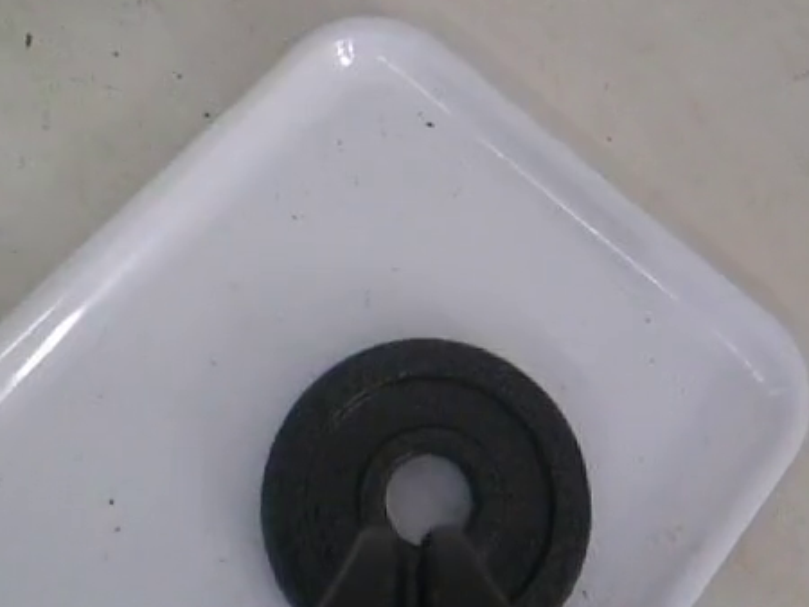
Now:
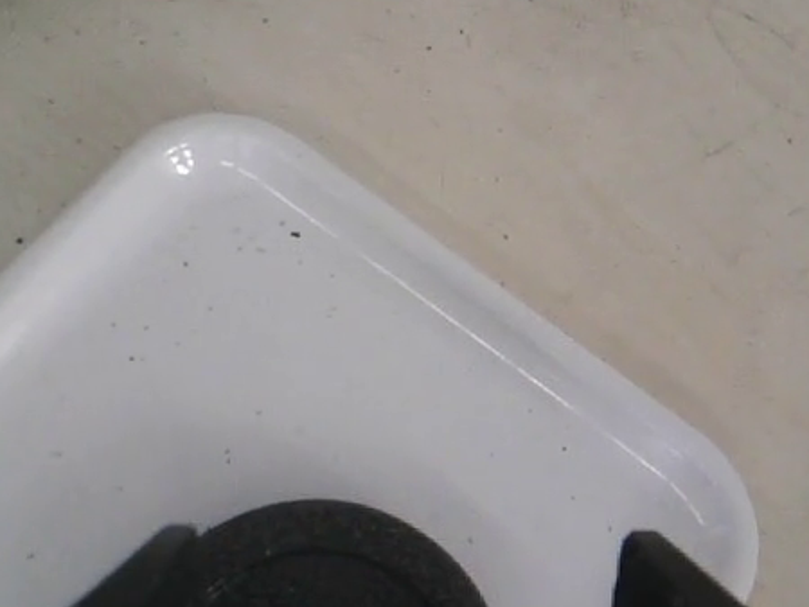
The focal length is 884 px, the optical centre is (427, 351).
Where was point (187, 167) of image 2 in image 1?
[349, 59]
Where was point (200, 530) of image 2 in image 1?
[344, 356]
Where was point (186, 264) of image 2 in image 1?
[339, 143]
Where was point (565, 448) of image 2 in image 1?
[649, 319]
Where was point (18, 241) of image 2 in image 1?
[206, 115]
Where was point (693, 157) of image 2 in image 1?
[783, 77]
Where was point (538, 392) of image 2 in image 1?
[629, 270]
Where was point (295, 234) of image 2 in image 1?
[430, 124]
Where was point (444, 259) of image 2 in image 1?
[556, 153]
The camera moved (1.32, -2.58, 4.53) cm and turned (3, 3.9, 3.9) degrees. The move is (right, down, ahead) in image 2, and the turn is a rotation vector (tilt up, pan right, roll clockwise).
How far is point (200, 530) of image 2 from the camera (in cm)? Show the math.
Match in image 1: (344, 356)
Lens distortion: small
With the camera's turn undone = (344, 356) rotated by (-3, -3.9, -3.9) degrees = (285, 410)
Disparity in y = 410 - 530 = -120 px
Pixels from centre = 410 - 351 = 59 px
Depth = (focal length * move down - pixels from centre * move ahead) / disparity = (884 * (-2.58) - 59 * 4.53) / (-120) = (-2280.72 - 267.27) / (-120) = -2547.99 / (-120) = 21.2 cm
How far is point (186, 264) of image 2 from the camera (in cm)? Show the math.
Match in image 1: (339, 143)
Lens distortion: small
With the camera's turn undone = (339, 143) rotated by (-3, -3.9, -3.9) degrees = (267, 198)
Disparity in x = 267 - 186 = 81 px
Pixels from centre = 267 - 427 = -160 px
Depth = (focal length * move right - pixels from centre * move ahead) / disparity = (884 * 1.32 - (-160) * 4.53) / 81 = (1166.88 - (-724.8)) / 81 = 1891.68 / 81 = 23.4 cm
